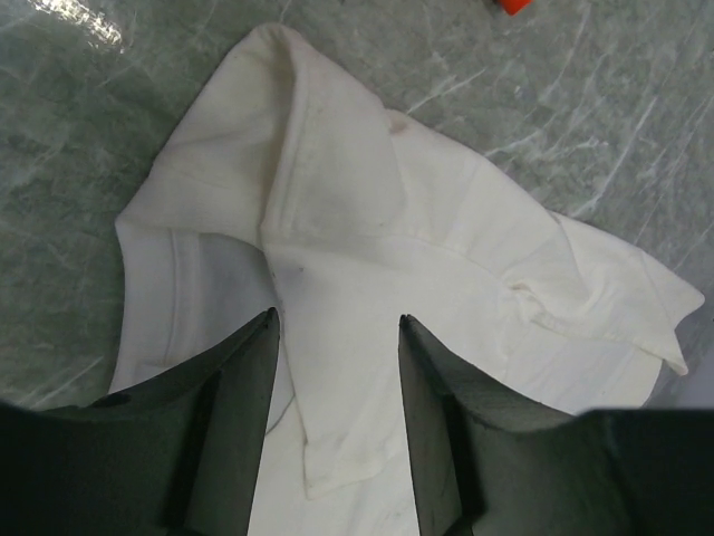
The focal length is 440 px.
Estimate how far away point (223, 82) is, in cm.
16.0
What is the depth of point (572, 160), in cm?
31.5
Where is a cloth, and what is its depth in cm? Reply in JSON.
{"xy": [377, 220], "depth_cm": 22.1}
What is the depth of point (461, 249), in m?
0.273
